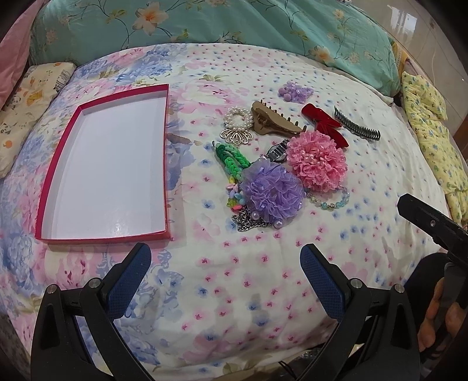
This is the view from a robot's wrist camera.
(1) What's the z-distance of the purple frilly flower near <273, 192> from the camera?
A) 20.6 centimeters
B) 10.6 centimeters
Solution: A)
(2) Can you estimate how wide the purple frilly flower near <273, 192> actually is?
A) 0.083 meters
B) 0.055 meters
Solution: A)
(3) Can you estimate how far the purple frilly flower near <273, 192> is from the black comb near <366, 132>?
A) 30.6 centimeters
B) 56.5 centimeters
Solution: A)
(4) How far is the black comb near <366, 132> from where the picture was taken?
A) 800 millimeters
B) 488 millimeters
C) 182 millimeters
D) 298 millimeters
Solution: D)
